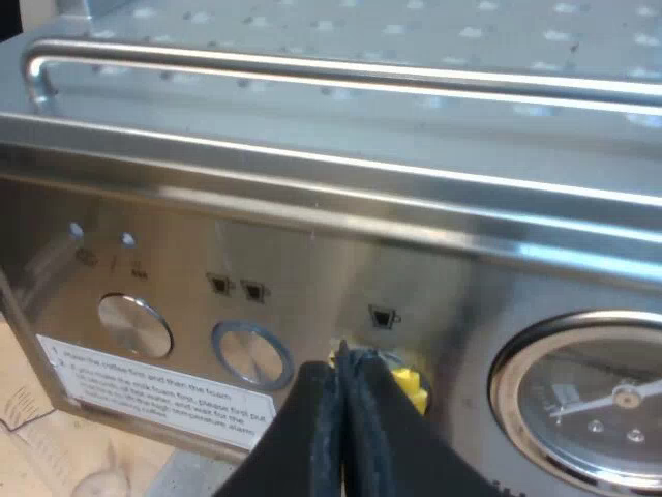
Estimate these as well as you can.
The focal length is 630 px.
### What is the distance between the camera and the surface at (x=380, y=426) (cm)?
9.4 cm

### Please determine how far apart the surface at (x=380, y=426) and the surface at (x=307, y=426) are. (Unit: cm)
1.1 cm

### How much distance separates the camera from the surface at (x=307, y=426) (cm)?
9.3 cm

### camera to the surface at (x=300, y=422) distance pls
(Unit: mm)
94 mm

